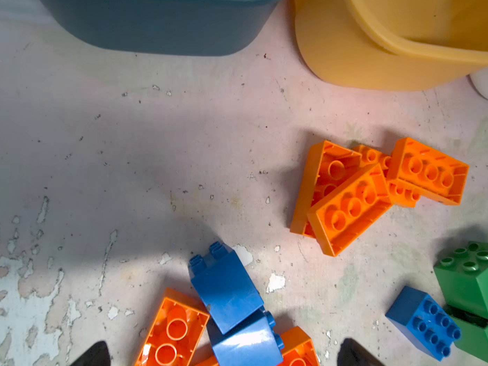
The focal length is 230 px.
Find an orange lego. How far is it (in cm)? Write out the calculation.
Pixel: (179, 323)
Edges: (144, 344), (189, 363)
Span in pixels = √((189 − 144)² + (363 − 344)²) = 49 px
Physical span ≈ 3.1 cm
Depth = focal length × physical span ÷ span in pixels = 230 × 3.1 ÷ 49 = 14.6 cm
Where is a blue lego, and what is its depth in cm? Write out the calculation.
Pixel: (416, 313)
Edges: (408, 338), (440, 307)
Span in pixels = √((440 − 408)² + (338 − 307)²) = 45 px
Physical span ≈ 3.5 cm
Depth = focal length × physical span ÷ span in pixels = 230 × 3.5 ÷ 45 = 17.9 cm
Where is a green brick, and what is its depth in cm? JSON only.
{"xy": [471, 274], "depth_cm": 18.9}
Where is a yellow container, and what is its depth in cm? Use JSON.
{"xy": [381, 38], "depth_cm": 11.9}
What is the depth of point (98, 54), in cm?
15.2
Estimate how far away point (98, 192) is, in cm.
15.4
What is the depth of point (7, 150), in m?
0.143
